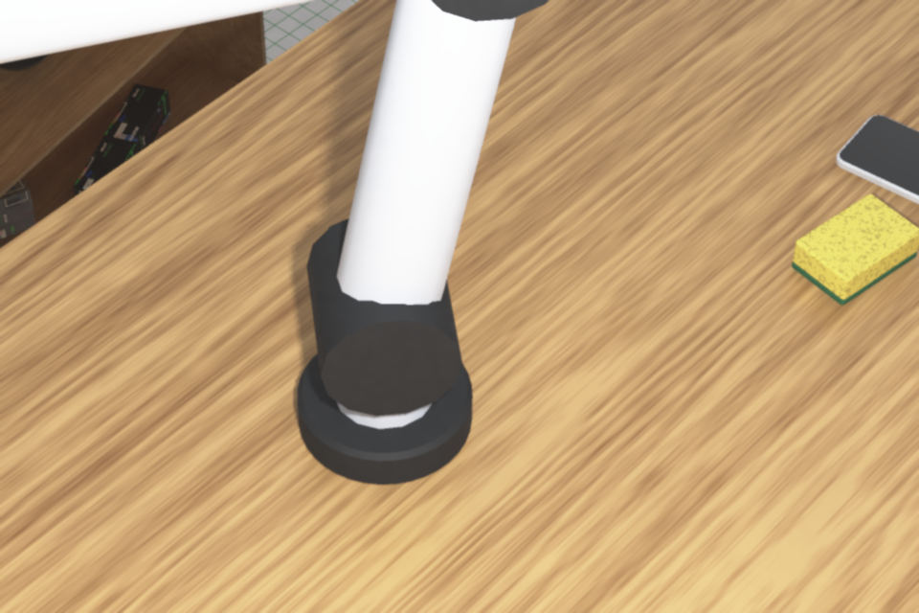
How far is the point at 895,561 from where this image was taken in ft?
5.23

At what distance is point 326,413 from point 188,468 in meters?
0.11

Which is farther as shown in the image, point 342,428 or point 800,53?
point 800,53

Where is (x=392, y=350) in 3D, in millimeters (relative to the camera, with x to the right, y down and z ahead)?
(-46, 30, 1546)

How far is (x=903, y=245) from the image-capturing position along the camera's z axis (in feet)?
5.82

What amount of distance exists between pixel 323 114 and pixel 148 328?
0.912 ft

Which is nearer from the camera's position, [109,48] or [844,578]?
[844,578]

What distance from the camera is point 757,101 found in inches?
76.03

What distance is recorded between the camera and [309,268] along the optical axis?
1.62m

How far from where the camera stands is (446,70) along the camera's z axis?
1.39 metres

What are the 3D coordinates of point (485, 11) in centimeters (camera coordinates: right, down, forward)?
(1.6, -17.5, 133.9)

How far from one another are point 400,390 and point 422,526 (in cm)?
10.6

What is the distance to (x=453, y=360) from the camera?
1.56 m

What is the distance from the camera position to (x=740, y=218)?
72.12 inches

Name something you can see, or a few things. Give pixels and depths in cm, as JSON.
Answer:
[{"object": "sponge", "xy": [856, 249], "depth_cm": 176.6}]

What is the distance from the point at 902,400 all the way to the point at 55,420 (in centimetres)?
63.7

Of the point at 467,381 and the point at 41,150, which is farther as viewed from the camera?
the point at 41,150

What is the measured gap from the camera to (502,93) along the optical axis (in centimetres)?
193.5
